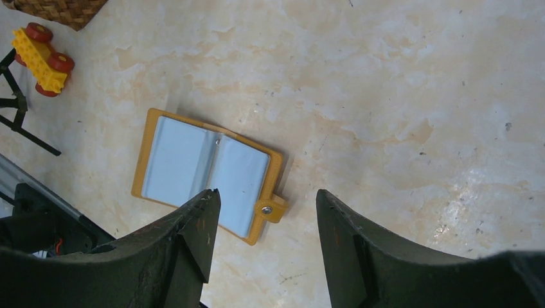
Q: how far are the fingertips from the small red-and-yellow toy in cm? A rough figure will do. 40
